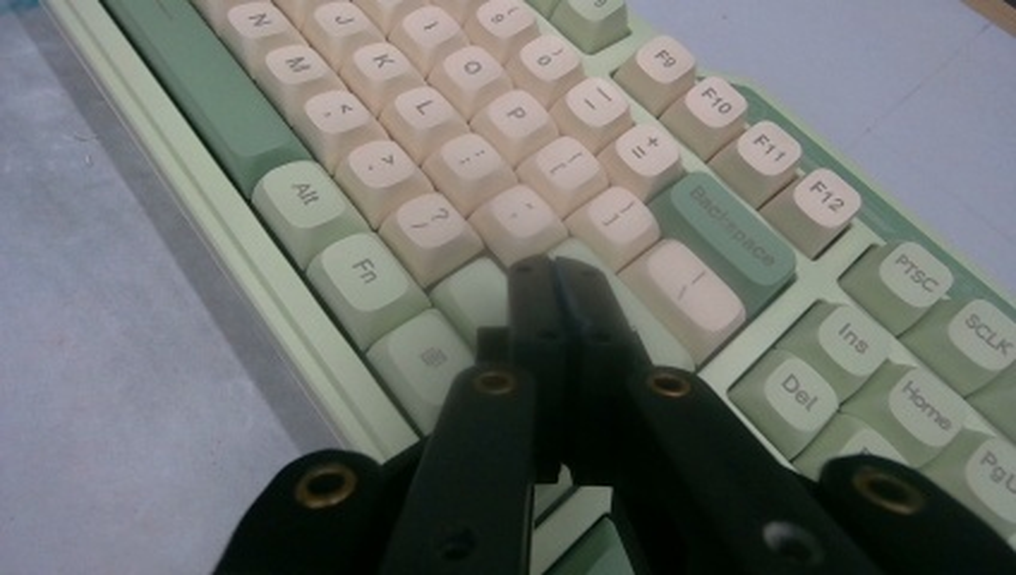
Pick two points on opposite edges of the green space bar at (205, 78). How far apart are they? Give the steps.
Actual size ≈ 1.8 cm
Edges: (176, 101), (234, 58)
Size in the image = √((234 − 176)² + (101 − 58)²) = 72 px
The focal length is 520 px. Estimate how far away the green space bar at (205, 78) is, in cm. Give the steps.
Distance from the camera = focal length × actual size / size in the image = 520 × 1.8 / 72 = 13.0 cm
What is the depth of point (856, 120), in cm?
21.4
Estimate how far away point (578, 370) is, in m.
0.076
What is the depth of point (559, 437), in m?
0.079
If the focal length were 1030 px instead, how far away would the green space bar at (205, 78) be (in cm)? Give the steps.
Distance from the camera = focal length × actual size / size in the image = 1030 × 1.8 / 72 = 25.8 cm
